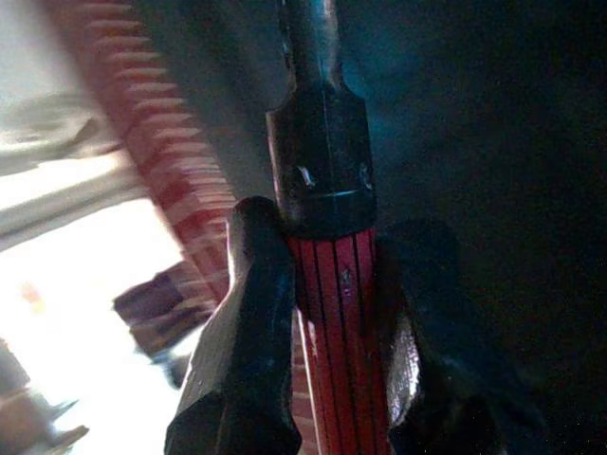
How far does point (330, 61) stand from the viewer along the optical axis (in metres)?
0.07

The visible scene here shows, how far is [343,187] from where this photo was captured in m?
0.08

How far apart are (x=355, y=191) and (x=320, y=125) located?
1.5 cm

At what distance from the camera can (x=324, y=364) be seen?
8.9cm

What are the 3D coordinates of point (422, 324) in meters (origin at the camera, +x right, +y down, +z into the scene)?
(0.018, 0.016, 0.061)

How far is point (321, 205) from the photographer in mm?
78

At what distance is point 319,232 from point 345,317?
0.81 inches

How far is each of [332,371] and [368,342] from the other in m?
0.01

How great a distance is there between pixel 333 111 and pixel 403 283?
36 millimetres

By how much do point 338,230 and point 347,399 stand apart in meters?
0.04

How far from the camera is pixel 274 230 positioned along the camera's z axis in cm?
8.9

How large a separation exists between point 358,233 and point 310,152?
20 millimetres

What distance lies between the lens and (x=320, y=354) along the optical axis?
0.09m

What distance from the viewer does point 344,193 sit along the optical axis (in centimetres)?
7.8

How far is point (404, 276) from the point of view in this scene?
0.242 feet

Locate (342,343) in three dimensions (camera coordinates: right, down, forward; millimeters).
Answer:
(8, 27, 87)

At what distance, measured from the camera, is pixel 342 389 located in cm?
9.2

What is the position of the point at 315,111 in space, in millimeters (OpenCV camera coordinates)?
(2, -22, 75)
